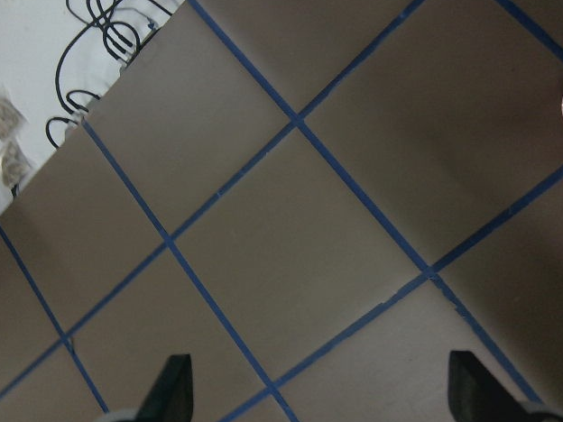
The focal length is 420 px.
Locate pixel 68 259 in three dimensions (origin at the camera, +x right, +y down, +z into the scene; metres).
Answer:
(-0.315, 0.071, 0.620)

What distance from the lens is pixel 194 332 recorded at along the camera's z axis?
555mm

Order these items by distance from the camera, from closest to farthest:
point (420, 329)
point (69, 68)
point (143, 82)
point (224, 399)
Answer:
point (420, 329) → point (224, 399) → point (143, 82) → point (69, 68)

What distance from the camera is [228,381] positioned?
1.769 ft

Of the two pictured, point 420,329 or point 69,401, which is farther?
point 69,401

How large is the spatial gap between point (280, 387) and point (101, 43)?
58.1 cm

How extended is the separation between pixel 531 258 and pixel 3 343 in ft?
2.472

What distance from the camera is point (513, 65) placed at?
0.435 metres

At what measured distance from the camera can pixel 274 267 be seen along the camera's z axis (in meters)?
0.519

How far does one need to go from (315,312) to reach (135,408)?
0.298m

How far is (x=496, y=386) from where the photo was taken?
4.68 inches

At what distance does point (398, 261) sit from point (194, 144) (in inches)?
11.74

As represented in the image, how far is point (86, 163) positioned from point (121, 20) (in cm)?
22.7

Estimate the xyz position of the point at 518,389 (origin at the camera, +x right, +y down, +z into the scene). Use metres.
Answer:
(0.249, 0.188, 0.435)

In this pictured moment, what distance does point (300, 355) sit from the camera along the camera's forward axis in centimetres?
50.9

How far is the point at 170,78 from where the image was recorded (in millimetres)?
564

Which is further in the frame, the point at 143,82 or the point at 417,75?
the point at 143,82

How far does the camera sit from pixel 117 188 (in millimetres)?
592

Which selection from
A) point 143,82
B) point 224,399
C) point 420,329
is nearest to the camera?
point 420,329

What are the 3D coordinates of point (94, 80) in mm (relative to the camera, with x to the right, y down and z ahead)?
(-300, -209, 671)

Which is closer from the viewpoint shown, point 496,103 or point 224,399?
point 496,103

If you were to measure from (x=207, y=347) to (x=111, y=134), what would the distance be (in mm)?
325

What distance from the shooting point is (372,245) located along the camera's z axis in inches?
18.98
